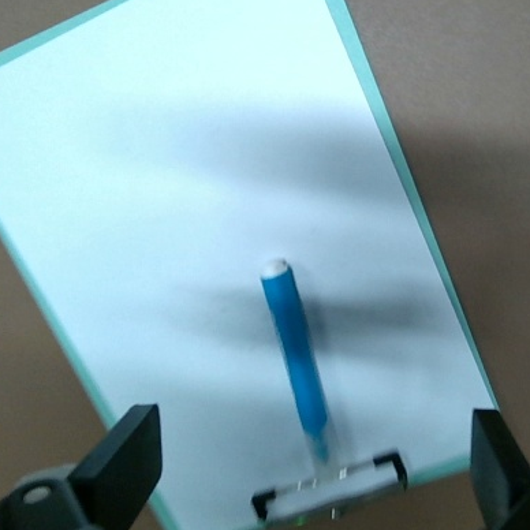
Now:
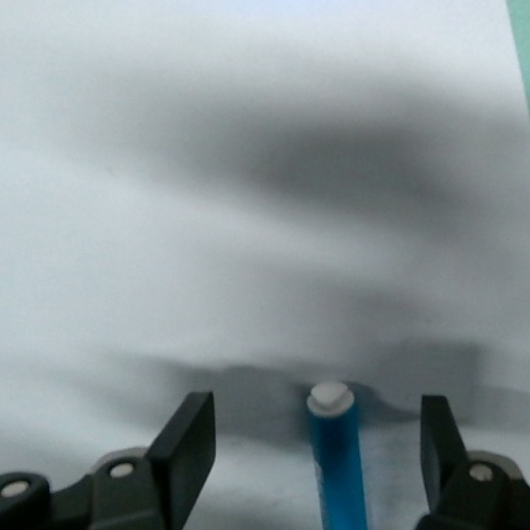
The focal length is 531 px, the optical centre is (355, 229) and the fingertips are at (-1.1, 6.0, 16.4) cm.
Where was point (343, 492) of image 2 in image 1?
[294, 342]
